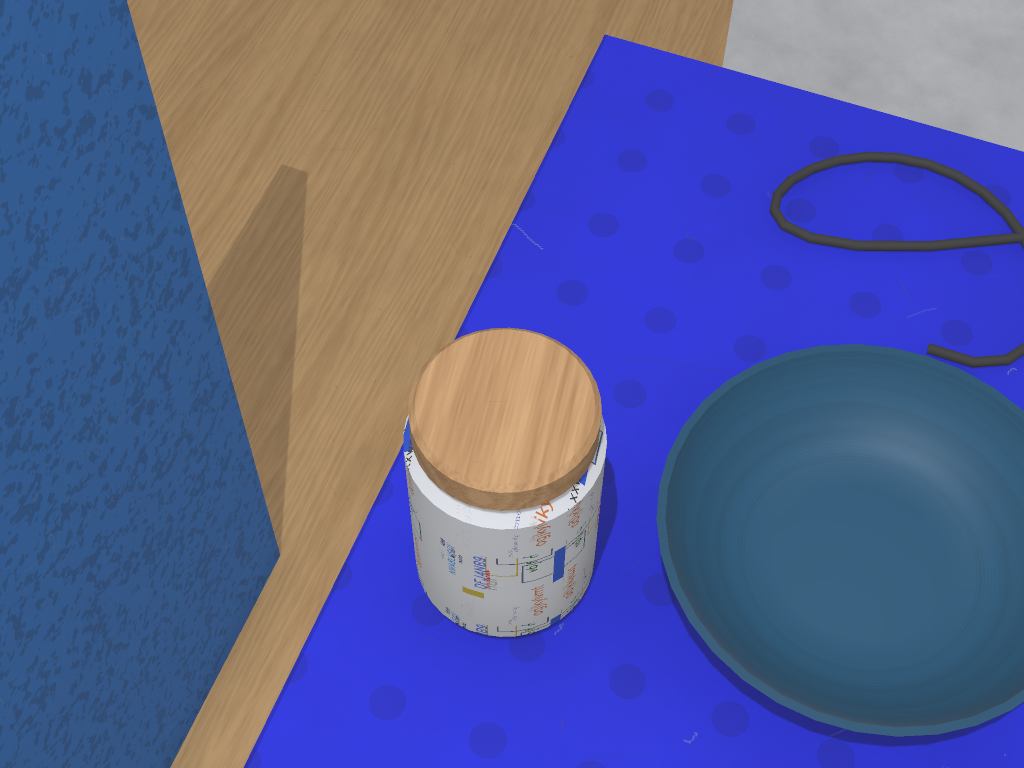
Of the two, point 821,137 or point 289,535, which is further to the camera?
point 289,535

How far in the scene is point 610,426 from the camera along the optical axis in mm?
577

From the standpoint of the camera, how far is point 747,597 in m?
0.534

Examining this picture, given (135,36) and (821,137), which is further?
(135,36)

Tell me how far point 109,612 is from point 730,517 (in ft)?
2.007

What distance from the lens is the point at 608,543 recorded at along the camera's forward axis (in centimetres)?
55.1

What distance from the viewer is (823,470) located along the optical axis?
22.14 inches

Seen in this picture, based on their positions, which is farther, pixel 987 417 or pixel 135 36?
pixel 135 36

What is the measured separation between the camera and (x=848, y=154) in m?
0.643

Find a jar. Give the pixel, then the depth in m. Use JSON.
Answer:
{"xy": [504, 479], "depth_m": 0.444}

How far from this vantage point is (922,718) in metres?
0.495

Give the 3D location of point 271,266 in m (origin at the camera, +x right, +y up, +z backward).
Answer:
(-0.236, 0.115, -1.529)

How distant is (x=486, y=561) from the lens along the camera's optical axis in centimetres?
47.8

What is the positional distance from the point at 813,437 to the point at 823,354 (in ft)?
0.101

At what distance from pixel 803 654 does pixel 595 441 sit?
0.408ft

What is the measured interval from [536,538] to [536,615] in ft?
0.188

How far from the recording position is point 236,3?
1.723 metres

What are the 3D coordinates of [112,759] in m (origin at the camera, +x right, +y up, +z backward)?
(-0.290, -0.273, -1.131)
